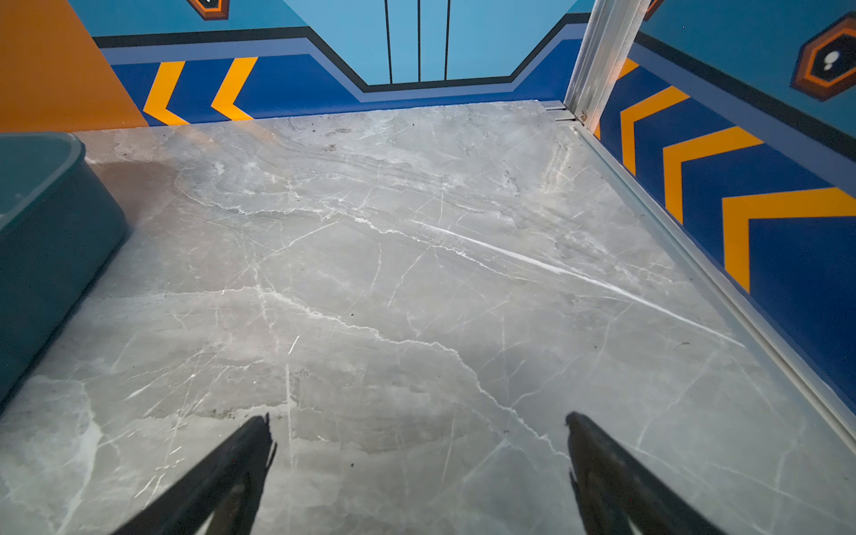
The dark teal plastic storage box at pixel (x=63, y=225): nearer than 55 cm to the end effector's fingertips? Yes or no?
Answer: yes
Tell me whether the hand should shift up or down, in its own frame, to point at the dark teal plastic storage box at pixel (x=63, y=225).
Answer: up
